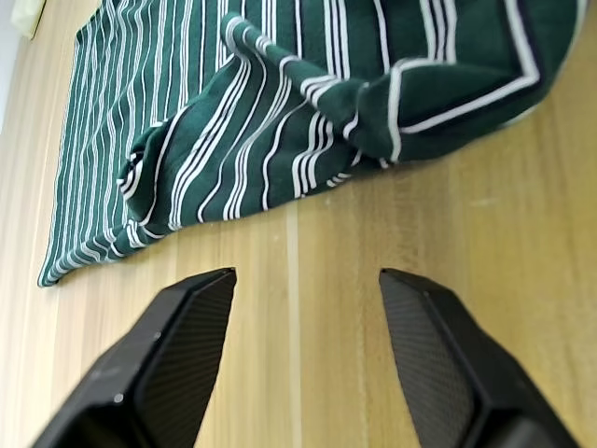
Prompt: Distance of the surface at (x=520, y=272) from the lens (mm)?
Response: 93 mm.

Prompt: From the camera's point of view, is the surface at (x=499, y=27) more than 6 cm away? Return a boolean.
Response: True

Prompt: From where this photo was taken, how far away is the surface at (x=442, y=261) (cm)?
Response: 10.5 cm.

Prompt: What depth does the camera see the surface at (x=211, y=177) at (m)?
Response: 0.170 m.

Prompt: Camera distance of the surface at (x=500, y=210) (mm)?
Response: 97 mm.

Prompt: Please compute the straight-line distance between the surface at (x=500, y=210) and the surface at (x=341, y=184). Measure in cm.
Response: 6.2 cm.

